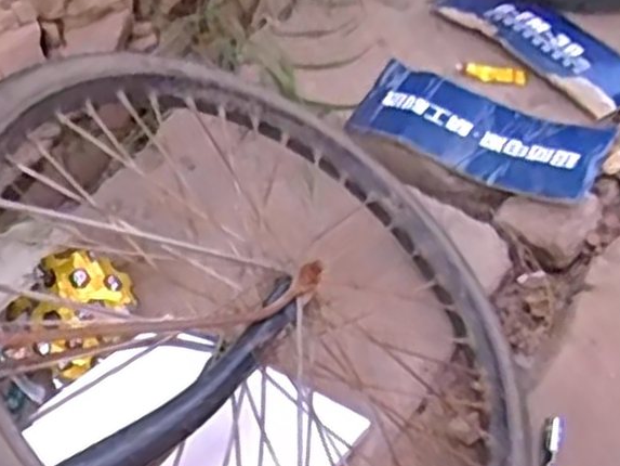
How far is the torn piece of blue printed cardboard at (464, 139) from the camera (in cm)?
104.2
